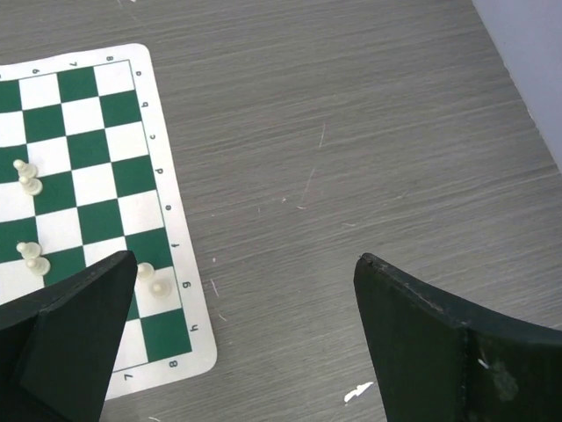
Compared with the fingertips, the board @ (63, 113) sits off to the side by 18 cm to the left.
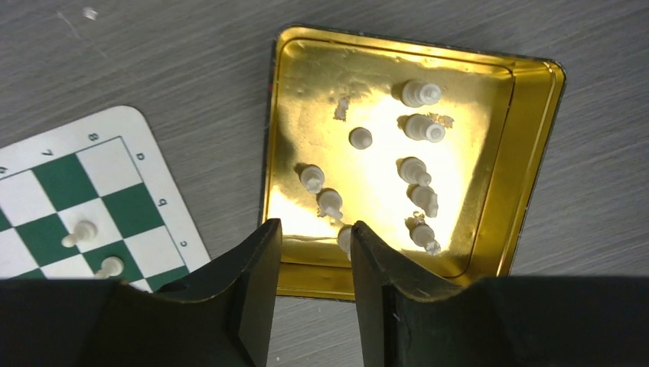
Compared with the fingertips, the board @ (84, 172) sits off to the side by 17 cm to the left.
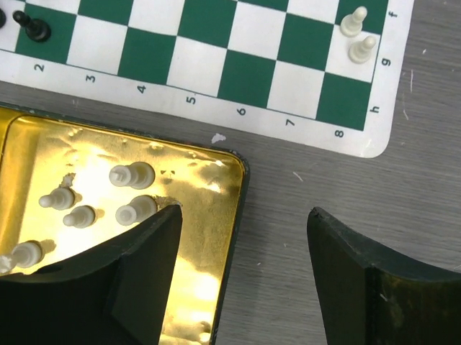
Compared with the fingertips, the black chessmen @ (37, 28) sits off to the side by 14 cm to the left.
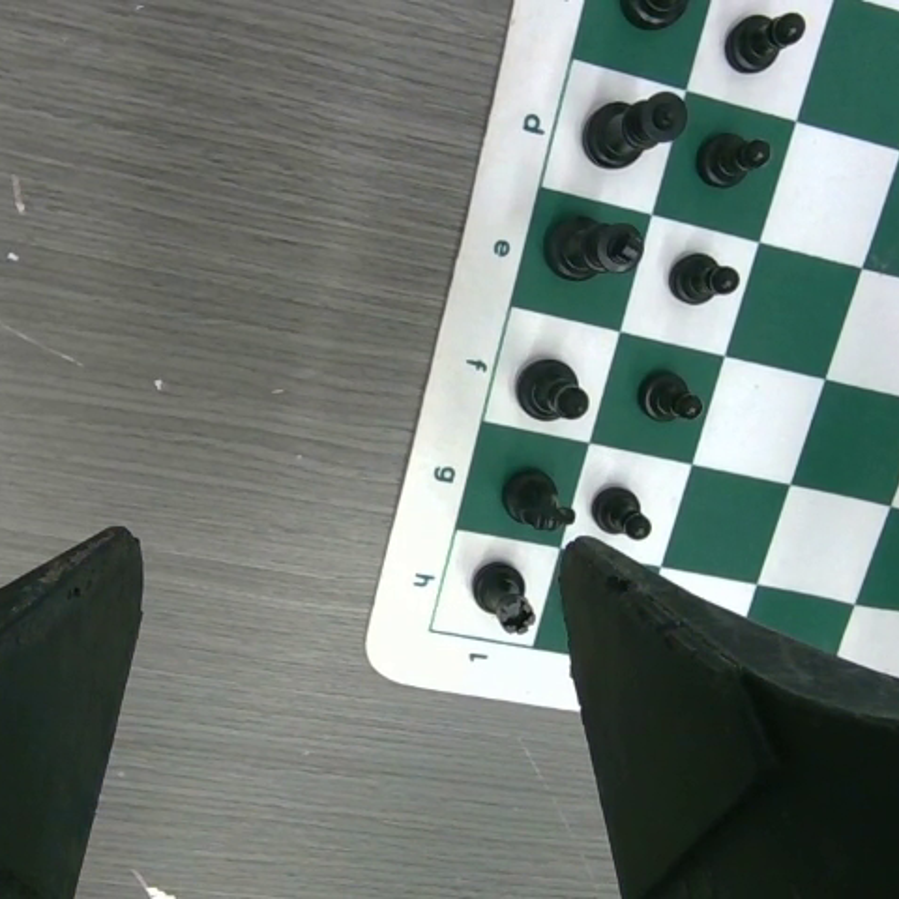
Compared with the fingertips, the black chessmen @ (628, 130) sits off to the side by 8 cm to the right.
